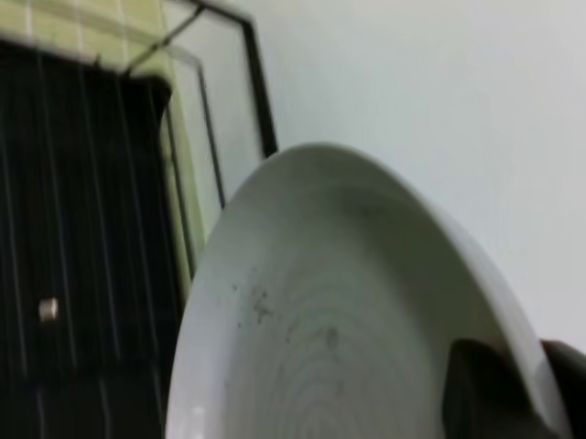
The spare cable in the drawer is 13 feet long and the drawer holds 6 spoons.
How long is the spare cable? The spare cable is 13 feet long.
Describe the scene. A pale, plate-like dish with a few dark smudges fills the middle of a blurry, tilted view, with black gripper parts at the lower right. On the left is a dark slatted surface with a thin black frame. Behind them is a plain whitish surface, with a yellowish area at the upper left.
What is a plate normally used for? Serving food.
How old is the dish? Can't tell from the photo.
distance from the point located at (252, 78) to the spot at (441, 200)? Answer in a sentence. The estimated distance from the spot at (441, 200) to the point located at (252, 78) is 15.8 cm.
